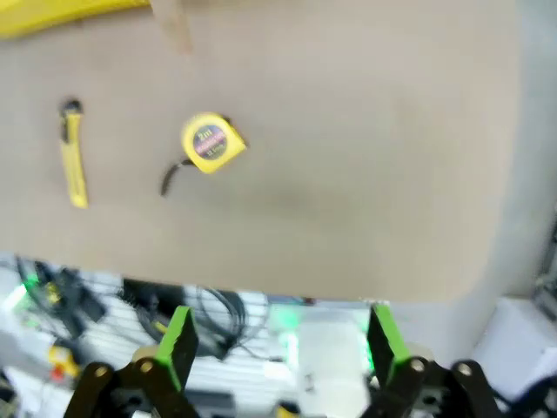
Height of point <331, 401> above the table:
0.060 metres
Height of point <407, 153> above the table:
0.000 metres
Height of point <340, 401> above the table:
0.061 metres
